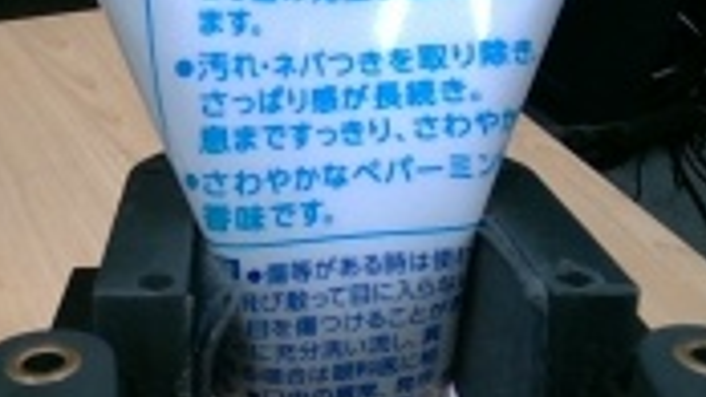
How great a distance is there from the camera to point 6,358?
6.8cm

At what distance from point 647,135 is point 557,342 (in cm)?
194.2

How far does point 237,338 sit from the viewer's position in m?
0.087

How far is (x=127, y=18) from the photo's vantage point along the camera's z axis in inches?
3.08

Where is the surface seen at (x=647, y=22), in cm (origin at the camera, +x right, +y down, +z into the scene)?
(55.2, -33.7, 173.2)

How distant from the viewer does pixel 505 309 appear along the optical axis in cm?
8.4

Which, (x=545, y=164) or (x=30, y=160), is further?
(x=545, y=164)

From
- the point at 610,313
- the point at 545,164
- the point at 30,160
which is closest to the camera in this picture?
the point at 610,313

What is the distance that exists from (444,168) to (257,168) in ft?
0.059

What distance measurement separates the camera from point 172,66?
0.078 metres

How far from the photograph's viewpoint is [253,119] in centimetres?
8.0

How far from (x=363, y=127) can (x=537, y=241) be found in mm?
20

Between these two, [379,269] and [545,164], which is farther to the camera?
[545,164]

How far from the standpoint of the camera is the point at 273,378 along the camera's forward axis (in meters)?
0.089

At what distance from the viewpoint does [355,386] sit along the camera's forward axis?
0.297 feet

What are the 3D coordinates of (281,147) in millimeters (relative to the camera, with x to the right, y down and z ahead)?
(-7, -5, 81)

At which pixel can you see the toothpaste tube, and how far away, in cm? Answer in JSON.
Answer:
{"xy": [334, 50], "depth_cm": 7.9}
